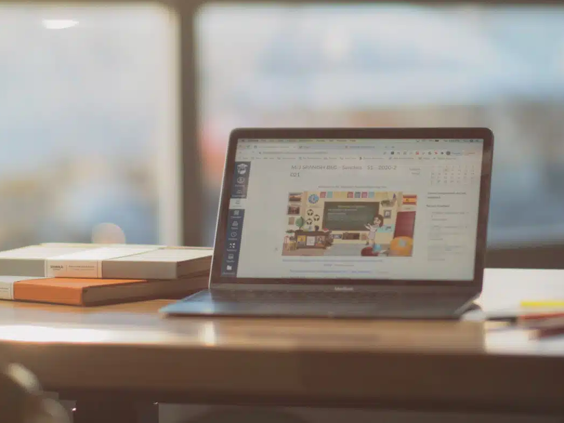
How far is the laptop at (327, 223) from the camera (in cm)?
260.2
